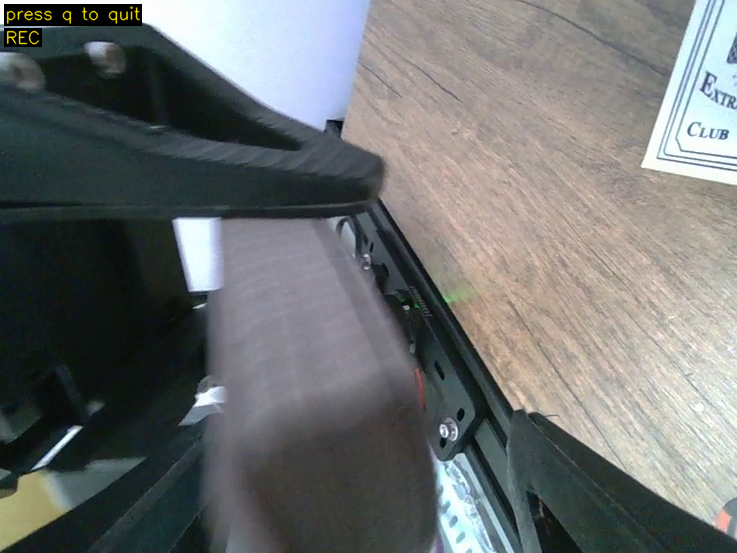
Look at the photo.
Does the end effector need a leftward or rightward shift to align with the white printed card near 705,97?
Right, no doubt.
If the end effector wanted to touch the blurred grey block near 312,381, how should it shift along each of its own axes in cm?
Approximately 0.6 cm left, 4.4 cm up and 3.6 cm back.
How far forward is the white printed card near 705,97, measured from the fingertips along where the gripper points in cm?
Around 8.6 cm forward.
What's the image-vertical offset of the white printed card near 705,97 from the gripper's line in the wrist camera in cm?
Target offset 6.3 cm up.
